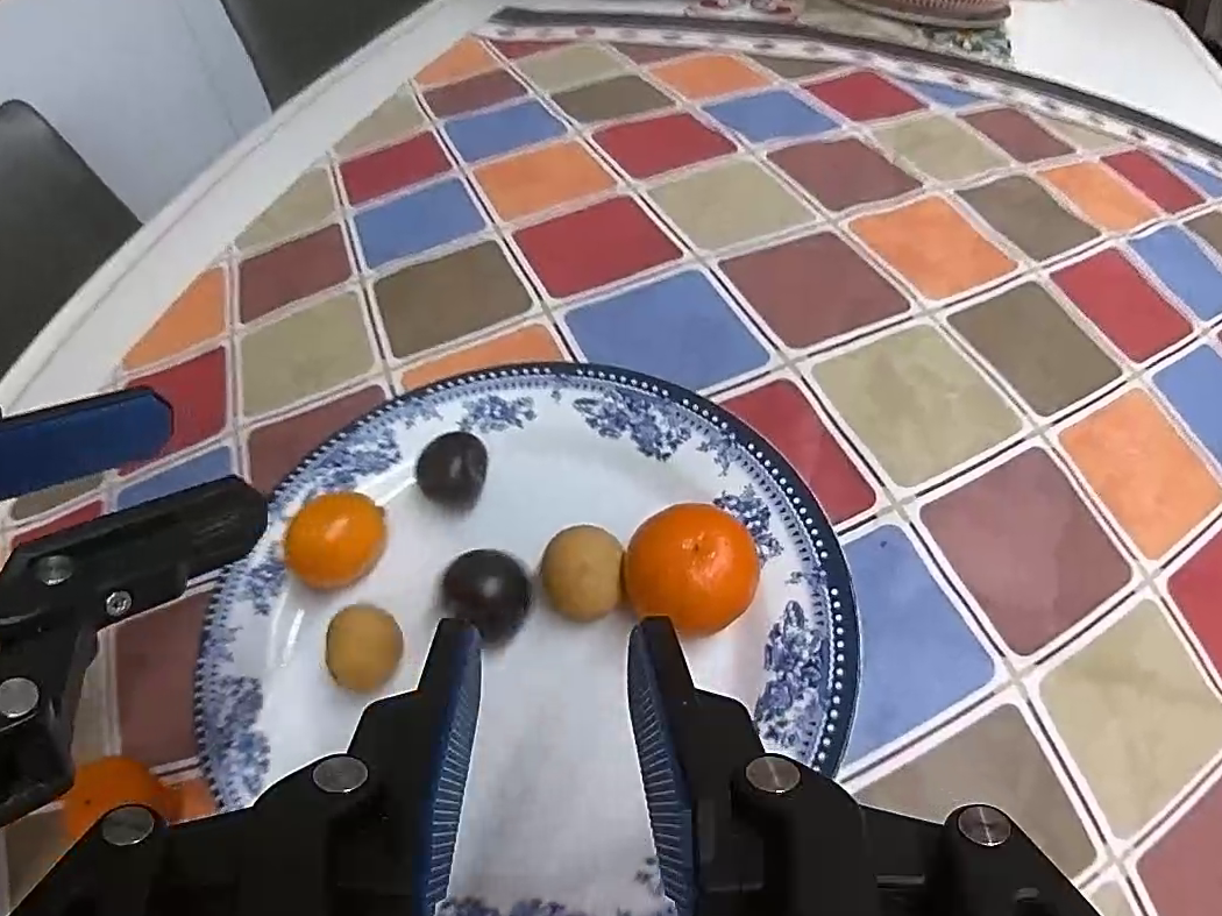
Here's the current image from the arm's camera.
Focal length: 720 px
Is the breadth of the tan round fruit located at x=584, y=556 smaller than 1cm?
No
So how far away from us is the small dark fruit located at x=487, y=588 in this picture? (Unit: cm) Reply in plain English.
The distance from the camera to the small dark fruit located at x=487, y=588 is 21.4cm.
